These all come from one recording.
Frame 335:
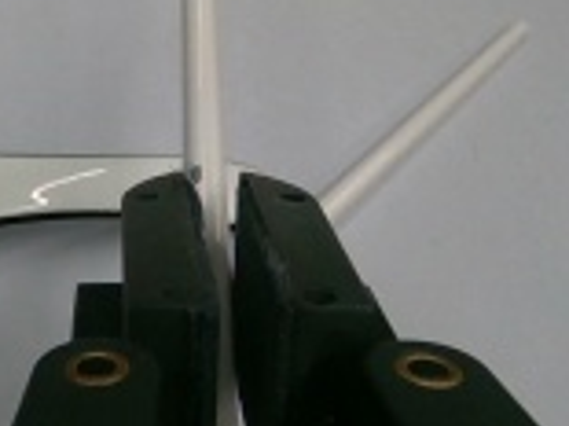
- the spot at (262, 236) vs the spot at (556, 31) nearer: The spot at (262, 236).
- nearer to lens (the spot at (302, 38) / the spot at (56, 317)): The spot at (56, 317).
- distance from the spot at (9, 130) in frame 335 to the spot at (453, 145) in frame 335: 107 millimetres.
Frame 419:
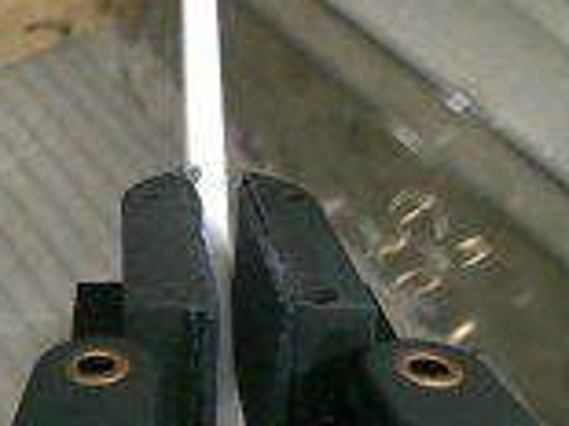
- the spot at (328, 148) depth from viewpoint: 226 millimetres.
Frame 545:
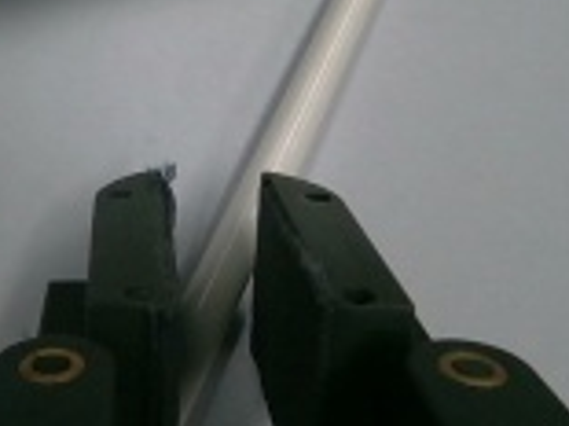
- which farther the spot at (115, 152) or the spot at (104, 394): The spot at (115, 152).
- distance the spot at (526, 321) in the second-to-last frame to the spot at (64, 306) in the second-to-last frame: 126 millimetres.
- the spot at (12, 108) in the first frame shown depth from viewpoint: 179 millimetres.
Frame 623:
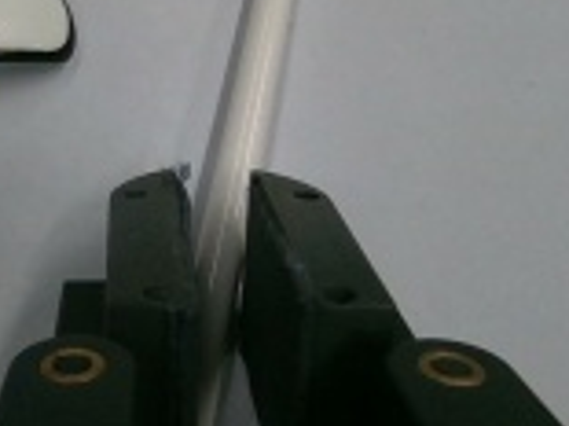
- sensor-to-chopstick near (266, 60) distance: 130 millimetres.
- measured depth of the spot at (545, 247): 131 millimetres.
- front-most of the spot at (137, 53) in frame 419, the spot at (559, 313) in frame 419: The spot at (559, 313) in frame 419.
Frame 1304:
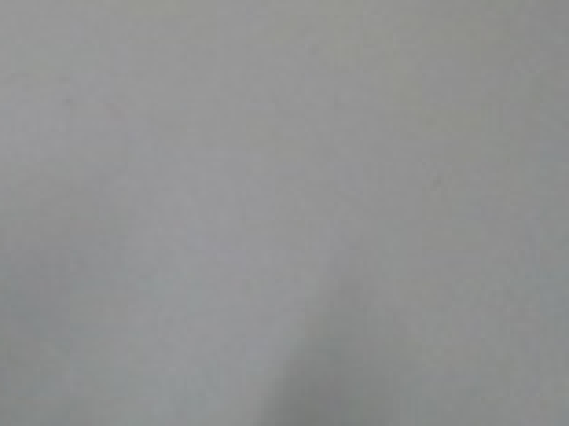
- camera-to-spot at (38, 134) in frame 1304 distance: 180 millimetres.
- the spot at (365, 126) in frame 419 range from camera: 211 millimetres.
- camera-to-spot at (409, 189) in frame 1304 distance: 204 millimetres.
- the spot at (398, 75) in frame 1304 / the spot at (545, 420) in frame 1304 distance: 101 millimetres.
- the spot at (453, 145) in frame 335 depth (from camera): 203 millimetres.
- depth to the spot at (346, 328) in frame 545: 73 millimetres.
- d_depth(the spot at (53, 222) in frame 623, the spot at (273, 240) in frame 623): 28 millimetres.
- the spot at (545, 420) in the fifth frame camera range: 173 millimetres.
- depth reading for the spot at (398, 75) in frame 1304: 231 millimetres.
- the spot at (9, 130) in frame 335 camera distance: 176 millimetres.
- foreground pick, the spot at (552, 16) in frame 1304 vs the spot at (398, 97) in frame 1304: The spot at (398, 97) in frame 1304.
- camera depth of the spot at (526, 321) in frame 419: 203 millimetres.
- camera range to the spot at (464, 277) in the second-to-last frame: 127 millimetres.
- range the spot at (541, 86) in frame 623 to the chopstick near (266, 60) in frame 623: 47 millimetres.
